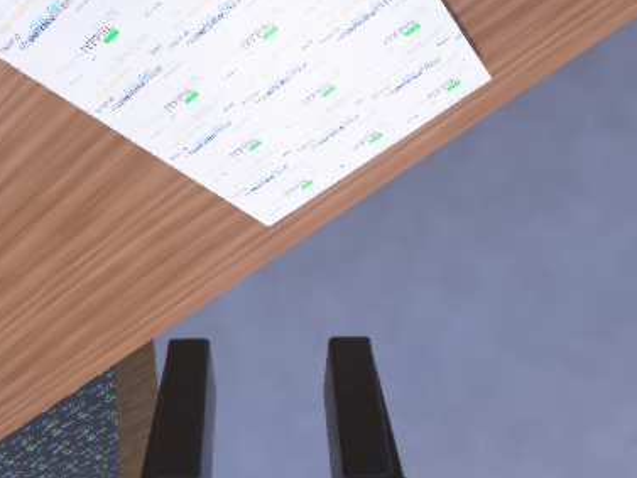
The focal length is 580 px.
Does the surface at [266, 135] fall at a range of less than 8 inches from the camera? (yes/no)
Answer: no
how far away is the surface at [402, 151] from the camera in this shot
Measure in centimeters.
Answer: 37.2 centimeters
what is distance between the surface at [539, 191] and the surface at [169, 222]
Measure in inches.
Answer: 19.5 inches
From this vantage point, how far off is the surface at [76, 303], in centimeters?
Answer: 41.1 centimeters
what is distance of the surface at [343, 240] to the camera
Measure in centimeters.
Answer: 85.3 centimeters
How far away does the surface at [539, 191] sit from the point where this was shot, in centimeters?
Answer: 71.0 centimeters
